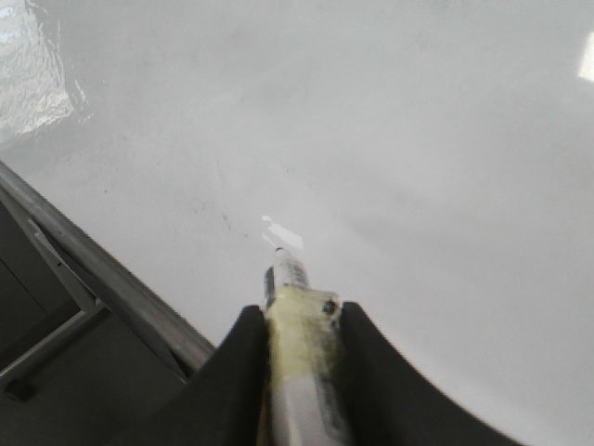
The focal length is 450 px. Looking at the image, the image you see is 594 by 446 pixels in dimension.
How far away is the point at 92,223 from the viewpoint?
358 millimetres

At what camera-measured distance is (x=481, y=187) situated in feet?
0.709

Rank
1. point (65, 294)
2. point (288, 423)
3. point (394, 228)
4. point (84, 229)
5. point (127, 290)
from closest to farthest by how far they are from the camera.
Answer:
point (288, 423), point (394, 228), point (127, 290), point (84, 229), point (65, 294)

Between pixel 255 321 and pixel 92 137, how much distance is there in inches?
13.01

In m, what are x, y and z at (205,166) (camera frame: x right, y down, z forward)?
(-0.064, -0.031, 0.306)

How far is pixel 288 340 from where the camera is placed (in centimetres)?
9.1

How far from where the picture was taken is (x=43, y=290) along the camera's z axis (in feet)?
3.723

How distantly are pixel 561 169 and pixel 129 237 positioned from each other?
0.910ft

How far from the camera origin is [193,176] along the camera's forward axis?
1.018 ft

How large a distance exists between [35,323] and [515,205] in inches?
49.92

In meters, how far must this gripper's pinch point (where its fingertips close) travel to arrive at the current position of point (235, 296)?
0.169

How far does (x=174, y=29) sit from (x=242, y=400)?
32.5cm

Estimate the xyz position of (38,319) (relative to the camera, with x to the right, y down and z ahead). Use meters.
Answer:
(-0.670, 0.270, 1.171)

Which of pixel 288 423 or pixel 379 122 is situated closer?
pixel 288 423

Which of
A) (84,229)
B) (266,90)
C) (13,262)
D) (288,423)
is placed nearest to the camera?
(288,423)

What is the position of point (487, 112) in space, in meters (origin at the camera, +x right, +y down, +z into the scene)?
(0.089, -0.048, 0.219)

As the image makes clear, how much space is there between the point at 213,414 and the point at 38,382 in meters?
1.386

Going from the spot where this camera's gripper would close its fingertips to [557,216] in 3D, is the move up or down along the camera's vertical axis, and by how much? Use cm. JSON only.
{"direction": "up", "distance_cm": 3.1}

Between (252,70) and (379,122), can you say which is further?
(252,70)

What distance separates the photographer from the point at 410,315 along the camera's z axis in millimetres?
226

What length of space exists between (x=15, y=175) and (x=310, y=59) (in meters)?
0.314

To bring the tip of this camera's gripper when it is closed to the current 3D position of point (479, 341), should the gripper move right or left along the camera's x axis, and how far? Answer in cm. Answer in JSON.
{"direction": "right", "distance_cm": 8.1}

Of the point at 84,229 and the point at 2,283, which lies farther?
the point at 2,283

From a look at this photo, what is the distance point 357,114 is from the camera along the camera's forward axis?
0.253 meters

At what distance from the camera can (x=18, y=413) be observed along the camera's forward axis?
1150mm

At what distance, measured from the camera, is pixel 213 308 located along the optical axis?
0.942 feet

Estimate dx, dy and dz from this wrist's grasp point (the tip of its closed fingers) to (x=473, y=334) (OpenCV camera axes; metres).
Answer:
(0.079, 0.024, 0.094)
